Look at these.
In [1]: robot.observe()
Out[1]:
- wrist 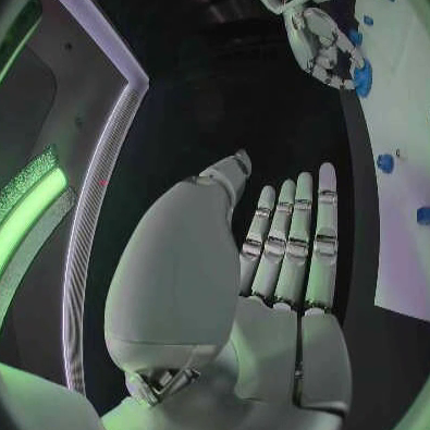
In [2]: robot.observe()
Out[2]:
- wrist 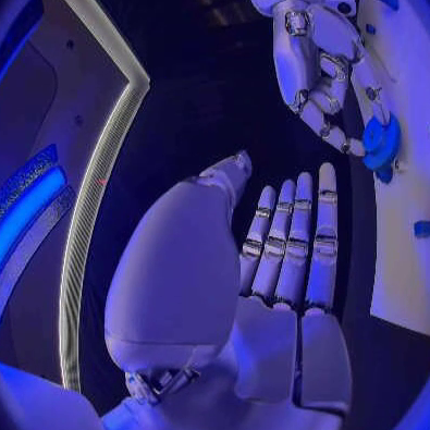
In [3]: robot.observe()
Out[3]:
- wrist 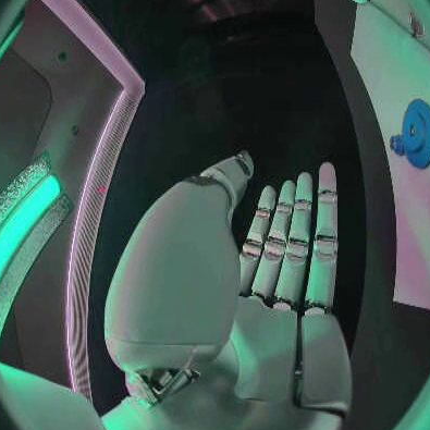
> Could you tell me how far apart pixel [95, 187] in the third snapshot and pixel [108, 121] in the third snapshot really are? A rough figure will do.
Roughly 494 millimeters
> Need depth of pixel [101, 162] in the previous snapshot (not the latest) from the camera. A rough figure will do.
Roughly 1028 millimeters
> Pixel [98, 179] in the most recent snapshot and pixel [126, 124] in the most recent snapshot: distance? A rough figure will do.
Roughly 481 millimeters
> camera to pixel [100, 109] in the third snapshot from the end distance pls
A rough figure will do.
Roughly 938 millimeters
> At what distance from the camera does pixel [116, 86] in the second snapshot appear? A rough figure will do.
Roughly 990 millimeters
